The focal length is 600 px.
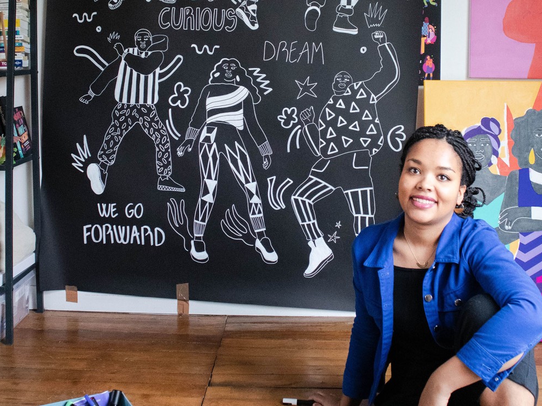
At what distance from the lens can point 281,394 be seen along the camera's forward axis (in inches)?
89.5

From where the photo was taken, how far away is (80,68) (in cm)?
288

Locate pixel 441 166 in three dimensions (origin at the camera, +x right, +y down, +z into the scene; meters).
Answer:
(0.50, -0.11, 1.71)

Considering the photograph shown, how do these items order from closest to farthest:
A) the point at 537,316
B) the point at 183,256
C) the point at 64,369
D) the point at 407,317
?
the point at 537,316, the point at 407,317, the point at 64,369, the point at 183,256

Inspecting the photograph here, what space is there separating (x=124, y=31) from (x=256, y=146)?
0.81 metres

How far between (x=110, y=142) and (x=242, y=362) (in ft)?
4.01

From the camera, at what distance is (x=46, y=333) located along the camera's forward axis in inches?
111

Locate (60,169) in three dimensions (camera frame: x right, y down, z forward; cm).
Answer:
(-102, -17, 296)

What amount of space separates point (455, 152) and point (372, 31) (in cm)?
116

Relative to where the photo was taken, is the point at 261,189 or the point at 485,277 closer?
the point at 485,277

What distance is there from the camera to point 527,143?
2627 millimetres

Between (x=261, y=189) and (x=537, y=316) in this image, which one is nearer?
(x=537, y=316)

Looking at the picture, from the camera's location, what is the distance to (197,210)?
2.90 meters

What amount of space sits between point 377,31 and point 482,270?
56.8 inches

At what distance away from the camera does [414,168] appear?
1746 mm

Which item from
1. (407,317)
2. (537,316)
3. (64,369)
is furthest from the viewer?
(64,369)

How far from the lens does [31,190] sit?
304 cm

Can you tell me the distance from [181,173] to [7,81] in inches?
32.8

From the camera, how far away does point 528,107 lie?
8.61ft

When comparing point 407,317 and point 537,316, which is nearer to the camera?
point 537,316

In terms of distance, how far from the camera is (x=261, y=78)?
2.78 metres

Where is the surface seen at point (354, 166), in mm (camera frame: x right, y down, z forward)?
(394, -171, 2803)

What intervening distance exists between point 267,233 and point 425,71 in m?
1.07
